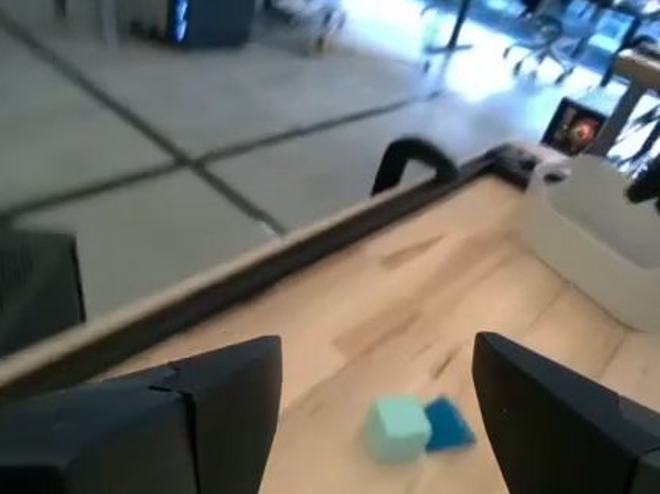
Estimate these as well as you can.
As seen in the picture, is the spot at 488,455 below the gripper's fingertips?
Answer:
Yes.
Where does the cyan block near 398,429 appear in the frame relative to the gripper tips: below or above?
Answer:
Below.
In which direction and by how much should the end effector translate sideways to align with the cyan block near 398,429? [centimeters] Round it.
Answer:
Right: 3 cm.
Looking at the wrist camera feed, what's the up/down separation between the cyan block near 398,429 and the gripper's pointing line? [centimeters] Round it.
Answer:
Down: 14 cm.
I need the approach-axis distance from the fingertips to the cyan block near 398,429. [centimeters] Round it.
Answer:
16 cm.
